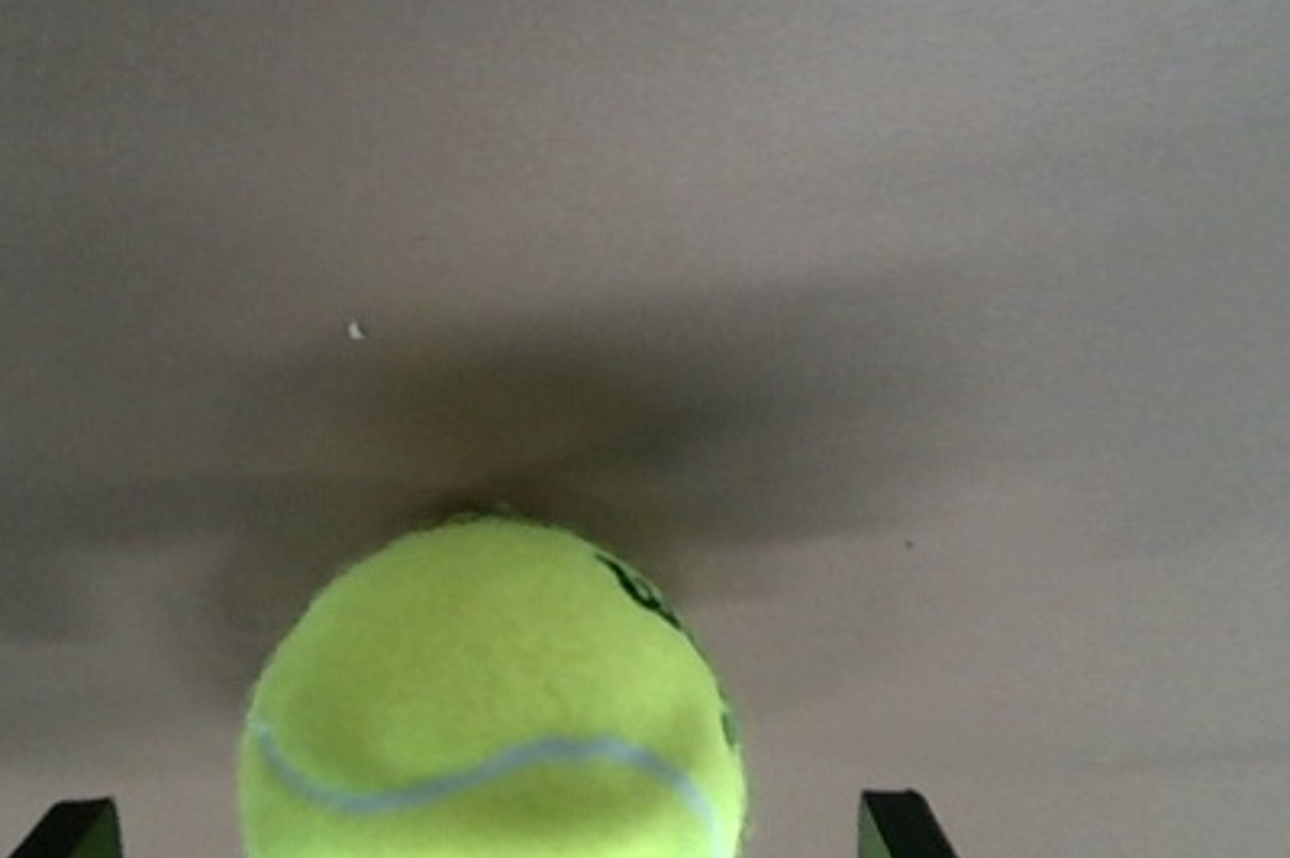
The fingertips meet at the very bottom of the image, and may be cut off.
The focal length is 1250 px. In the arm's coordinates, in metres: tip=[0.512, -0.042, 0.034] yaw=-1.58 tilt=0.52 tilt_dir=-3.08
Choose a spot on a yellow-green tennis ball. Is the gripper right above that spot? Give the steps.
Yellow-green tennis ball: pixel (491, 791)
Where the gripper would land: (493, 817)
Error right in the image ≈ 0.002 m
Error up in the image ≈ 0.024 m
Image right, in the arm's axes = (cos(yaw), sin(yaw)) = (cos(-1.58), sin(-1.58)) = (-0.009, -1.000)
Image up, in the arm's axes = (-sin(yaw), cos(yaw)) = (1.000, -0.009)
Move = error right · image right + error up · image up = 0.002 · (-0.009, -1.000) + 0.024 · (1.000, -0.009) = (0.024, -0.002) m
Target = tip + move = (0.512, -0.042) + (0.024, -0.002) = (0.536, -0.044) m
Length of the move = √(0.024² + (-0.002)²) = 0.024 m
Lined up (within 0.02 m)? 0.024 ≥ 0.02, so no
